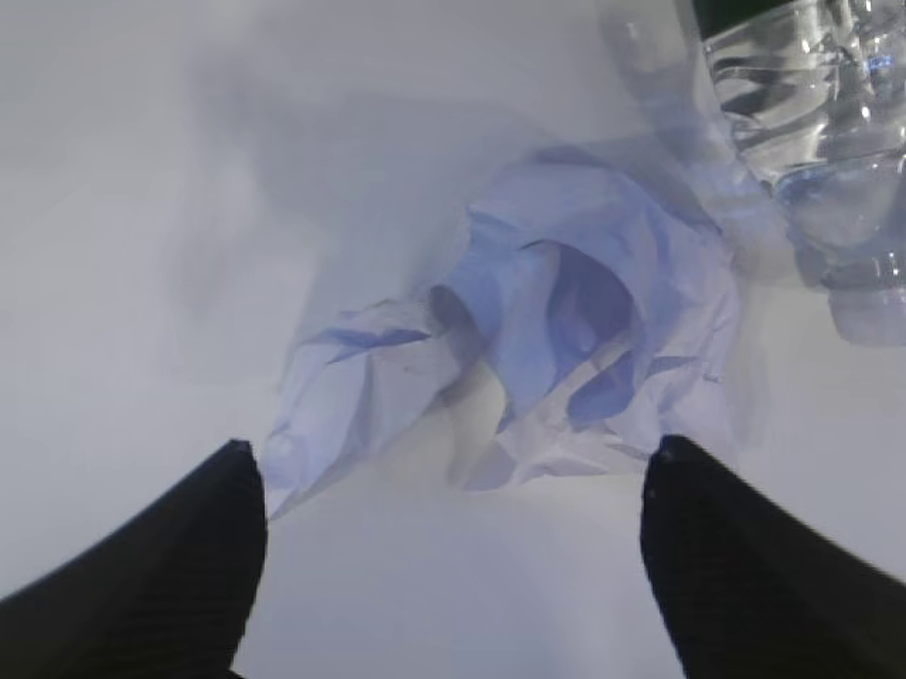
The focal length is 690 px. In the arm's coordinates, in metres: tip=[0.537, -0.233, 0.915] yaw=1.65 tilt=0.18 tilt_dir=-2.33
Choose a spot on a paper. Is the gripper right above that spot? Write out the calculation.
Paper: at (596, 300)
Spot straight below the gripper: (473, 337)
Error right in the picture ≈ 0.031 m
Error up in the picture ≈ 0.014 m
Picture right, in the arm's axes = (cos(yaw), sin(yaw)) = (cos(1.65), sin(1.65)) = (-0.079, 0.997)
Picture up, in the arm's axes = (-sin(yaw), cos(yaw)) = (-0.997, -0.079)
Move = error right × picture right + error up × picture up = 0.031 × (-0.079, 0.997) + 0.014 × (-0.997, -0.079) = (-0.016, 0.030) m
New position = tip + move = (0.537, -0.233) + (-0.016, 0.030) = (0.521, -0.203) m
Distance to move = √((-0.016)² + 0.030²) = 0.034 m
Lined up (within 0.02 m)? 0.034 ≥ 0.02, so no
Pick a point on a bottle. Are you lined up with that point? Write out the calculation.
Bottle: at (807, 71)
Spot straight below the gripper: (473, 337)
Error right in the picture ≈ 0.081 m
Error up in the picture ≈ 0.066 m
Picture right, in the arm's axes = (cos(yaw), sin(yaw)) = (cos(1.65), sin(1.65)) = (-0.079, 0.997)
Picture up, in the arm's axes = (-sin(yaw), cos(yaw)) = (-0.997, -0.079)
Move = error right × picture right + error up × picture up = 0.081 × (-0.079, 0.997) + 0.066 × (-0.997, -0.079) = (-0.072, 0.076) m
New position = tip + move = (0.537, -0.233) + (-0.072, 0.076) = (0.465, -0.157) m
Distance to move = √((-0.072)² + 0.076²) = 0.105 m
Lined up (within 0.02 m)? 0.105 ≥ 0.02, so no
